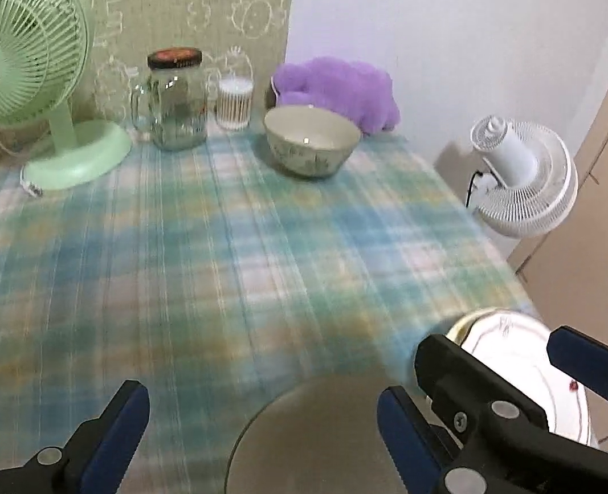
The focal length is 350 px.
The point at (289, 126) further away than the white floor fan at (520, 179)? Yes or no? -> no
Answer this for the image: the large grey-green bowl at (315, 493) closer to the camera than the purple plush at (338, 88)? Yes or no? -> yes
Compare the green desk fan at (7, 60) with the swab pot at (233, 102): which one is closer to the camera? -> The green desk fan, I think.
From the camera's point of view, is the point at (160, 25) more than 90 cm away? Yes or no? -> no
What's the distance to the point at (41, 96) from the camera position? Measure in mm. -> About 268 mm from the camera.
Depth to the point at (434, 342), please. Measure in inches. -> 3.9 in, roughly.
